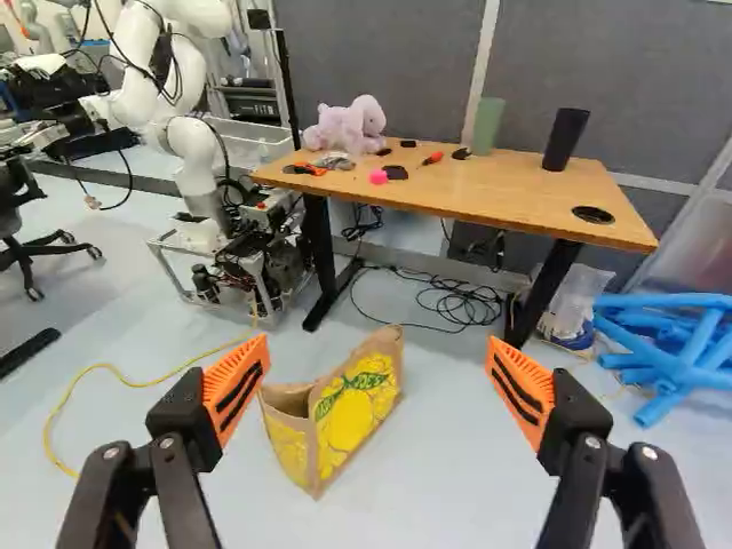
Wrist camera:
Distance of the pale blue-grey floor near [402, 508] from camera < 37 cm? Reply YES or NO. NO.
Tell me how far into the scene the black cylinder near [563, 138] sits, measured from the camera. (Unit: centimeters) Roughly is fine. 81
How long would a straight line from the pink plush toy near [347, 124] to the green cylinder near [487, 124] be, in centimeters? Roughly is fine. 47
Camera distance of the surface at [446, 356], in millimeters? 1183
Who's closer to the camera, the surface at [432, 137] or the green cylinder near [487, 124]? green cylinder near [487, 124]
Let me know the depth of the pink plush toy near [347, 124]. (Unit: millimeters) 912
